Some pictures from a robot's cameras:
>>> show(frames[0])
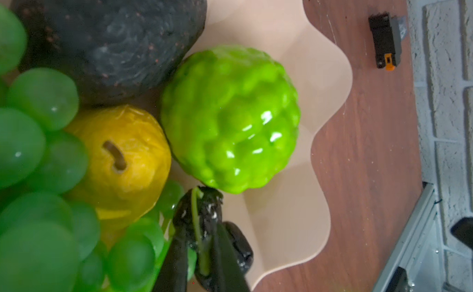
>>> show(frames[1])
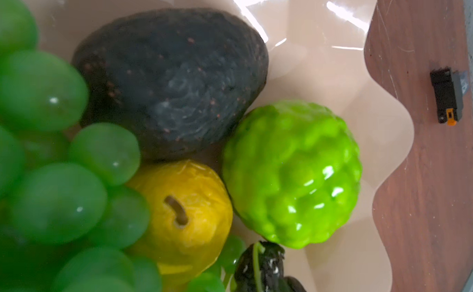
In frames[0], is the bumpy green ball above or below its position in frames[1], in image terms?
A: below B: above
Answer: B
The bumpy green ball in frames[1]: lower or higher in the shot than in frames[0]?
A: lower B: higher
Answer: A
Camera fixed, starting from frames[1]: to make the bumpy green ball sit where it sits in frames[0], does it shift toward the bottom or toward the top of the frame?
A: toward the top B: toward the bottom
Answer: A
